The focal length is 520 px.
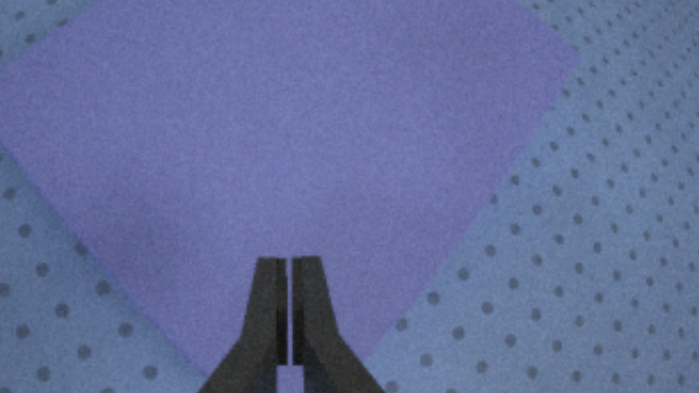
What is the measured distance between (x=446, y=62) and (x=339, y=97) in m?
0.058

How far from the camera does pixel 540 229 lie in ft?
0.804

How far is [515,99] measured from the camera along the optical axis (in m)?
0.232

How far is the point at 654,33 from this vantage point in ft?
1.128

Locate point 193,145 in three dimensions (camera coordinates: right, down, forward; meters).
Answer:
(-0.057, -0.019, 0.182)

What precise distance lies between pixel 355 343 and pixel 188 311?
0.056m

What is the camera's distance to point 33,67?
0.176m

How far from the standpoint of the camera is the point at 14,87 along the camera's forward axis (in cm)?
17.0

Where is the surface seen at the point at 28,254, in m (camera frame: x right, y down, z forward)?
(-0.126, 0.026, 0.178)

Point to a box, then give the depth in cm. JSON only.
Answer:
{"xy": [282, 119], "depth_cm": 19.6}

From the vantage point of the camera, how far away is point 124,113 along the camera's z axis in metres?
0.180

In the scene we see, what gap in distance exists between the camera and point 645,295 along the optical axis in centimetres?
24.8

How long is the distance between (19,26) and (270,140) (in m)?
0.150

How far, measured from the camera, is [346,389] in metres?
0.081
